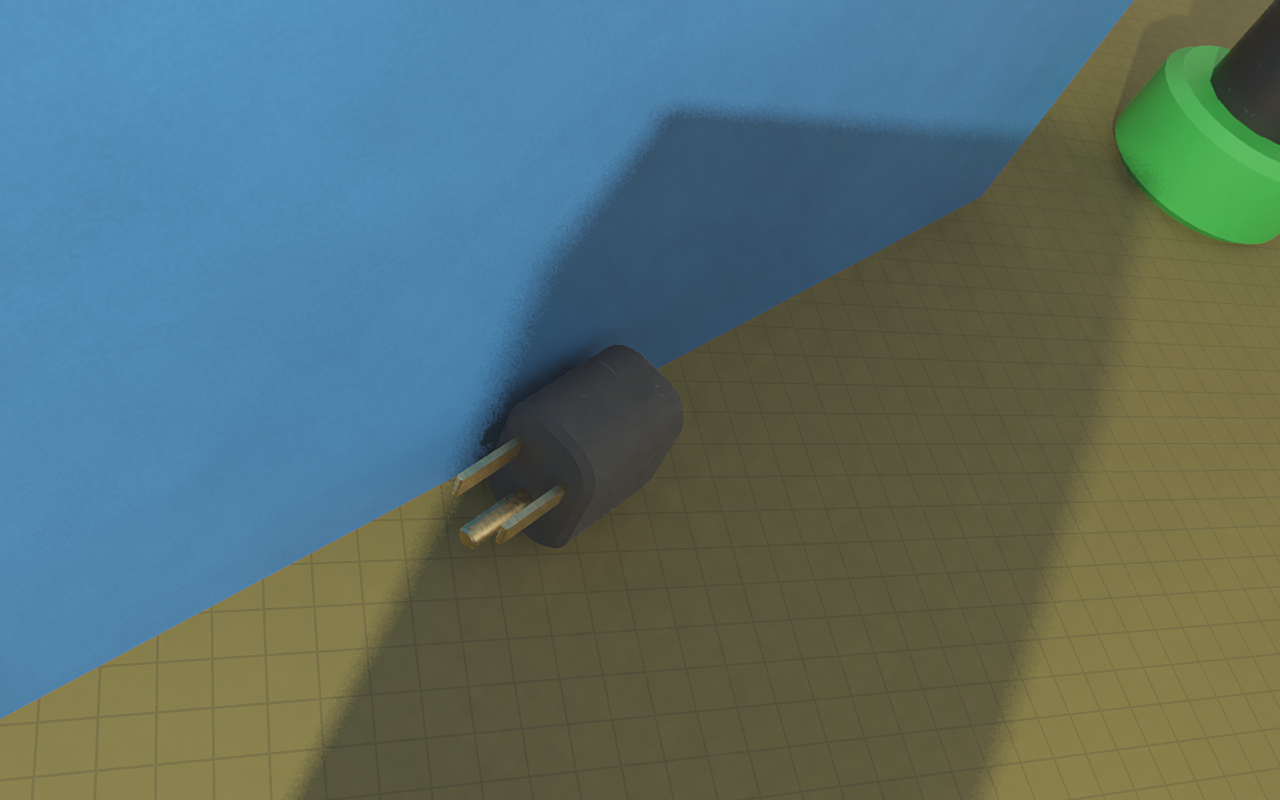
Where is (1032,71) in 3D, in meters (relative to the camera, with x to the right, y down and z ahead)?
(0.102, -0.086, 0.301)

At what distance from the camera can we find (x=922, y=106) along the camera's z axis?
264 millimetres

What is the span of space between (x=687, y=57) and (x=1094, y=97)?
1.020 ft

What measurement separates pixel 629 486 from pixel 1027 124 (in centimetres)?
18.2

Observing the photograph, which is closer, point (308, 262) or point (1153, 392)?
point (308, 262)

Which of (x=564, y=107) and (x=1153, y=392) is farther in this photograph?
(x=1153, y=392)

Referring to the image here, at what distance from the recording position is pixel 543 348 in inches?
8.83

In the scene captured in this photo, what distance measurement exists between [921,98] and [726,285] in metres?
0.060

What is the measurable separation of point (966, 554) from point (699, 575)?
0.072 m

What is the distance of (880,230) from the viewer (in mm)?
321

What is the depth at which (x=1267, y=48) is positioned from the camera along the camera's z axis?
1.212 feet

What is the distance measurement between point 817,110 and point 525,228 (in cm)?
7.4

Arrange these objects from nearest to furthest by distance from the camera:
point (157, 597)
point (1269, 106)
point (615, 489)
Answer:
point (157, 597)
point (615, 489)
point (1269, 106)

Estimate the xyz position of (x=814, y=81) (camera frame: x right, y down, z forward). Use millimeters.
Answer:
(32, -58, 213)

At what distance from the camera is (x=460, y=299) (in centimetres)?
18.5

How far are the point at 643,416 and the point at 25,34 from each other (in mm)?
144

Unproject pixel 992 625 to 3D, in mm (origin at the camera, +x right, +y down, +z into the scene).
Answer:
(82, 53, 270)

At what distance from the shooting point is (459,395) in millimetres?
215

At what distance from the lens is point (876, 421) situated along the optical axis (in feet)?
0.973

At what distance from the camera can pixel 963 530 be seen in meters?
0.285

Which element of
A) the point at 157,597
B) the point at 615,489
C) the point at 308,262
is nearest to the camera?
the point at 308,262

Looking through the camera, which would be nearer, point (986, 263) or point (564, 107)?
point (564, 107)

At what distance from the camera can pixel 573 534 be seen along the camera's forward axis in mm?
234
